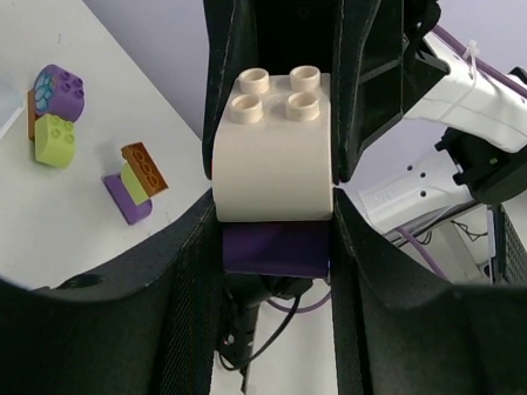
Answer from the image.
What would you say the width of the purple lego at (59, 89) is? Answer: 4.9 cm.
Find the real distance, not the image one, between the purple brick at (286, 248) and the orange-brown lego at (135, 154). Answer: 42.6 cm.
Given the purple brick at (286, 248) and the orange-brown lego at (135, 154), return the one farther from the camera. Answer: The orange-brown lego.
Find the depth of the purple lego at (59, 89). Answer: 46.9 cm.
